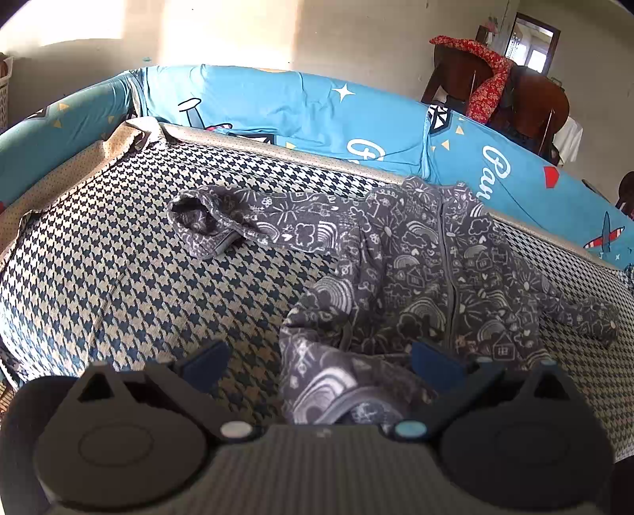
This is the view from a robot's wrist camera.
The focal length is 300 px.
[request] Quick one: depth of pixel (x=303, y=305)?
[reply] About 29.7 centimetres.
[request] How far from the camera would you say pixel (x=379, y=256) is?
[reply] About 37.5 centimetres.
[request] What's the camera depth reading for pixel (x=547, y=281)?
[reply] About 42.5 centimetres.
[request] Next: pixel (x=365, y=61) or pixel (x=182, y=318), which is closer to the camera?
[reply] Pixel (x=182, y=318).
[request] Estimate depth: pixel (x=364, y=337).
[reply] About 29.4 centimetres.
